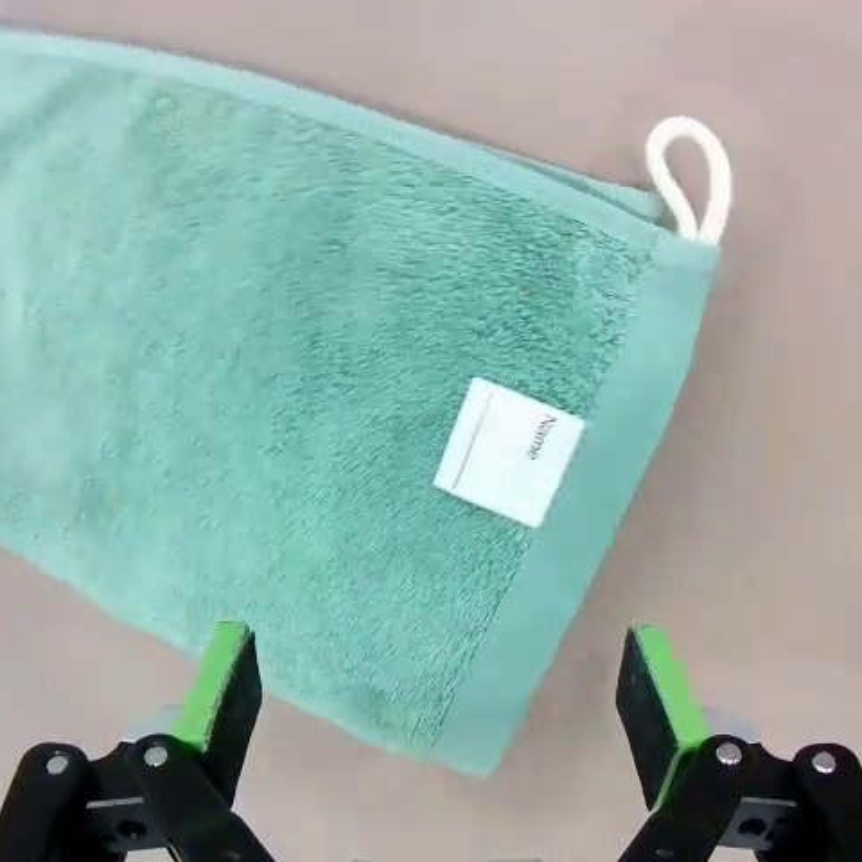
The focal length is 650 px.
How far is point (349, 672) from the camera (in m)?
0.20
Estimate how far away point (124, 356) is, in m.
0.19
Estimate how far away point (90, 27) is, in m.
0.16
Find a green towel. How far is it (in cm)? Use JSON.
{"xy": [194, 304], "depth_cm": 18.0}
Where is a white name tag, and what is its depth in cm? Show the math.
Position in the image: (512, 444)
Edge pixels: (453, 430), (561, 475)
Size in pixels = √((561 - 453)² + (475 - 430)²) = 117 px
True size ≈ 3.2 cm
Distance from the camera = focal length × true size / size in pixels = 650 × 3.2 / 117 = 17.8 cm
